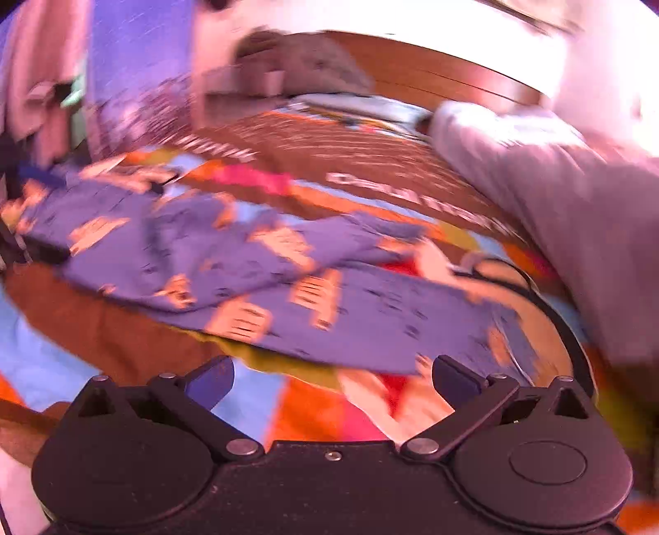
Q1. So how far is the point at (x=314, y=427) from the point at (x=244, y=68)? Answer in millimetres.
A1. about 1520 mm

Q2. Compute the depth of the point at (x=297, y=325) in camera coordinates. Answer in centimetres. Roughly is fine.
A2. about 23 cm

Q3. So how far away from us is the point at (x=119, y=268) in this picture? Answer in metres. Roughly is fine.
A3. about 0.23 m

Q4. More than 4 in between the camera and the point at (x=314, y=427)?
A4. yes

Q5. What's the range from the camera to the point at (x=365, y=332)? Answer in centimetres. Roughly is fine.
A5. about 25 cm

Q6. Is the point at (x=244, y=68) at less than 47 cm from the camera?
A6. no

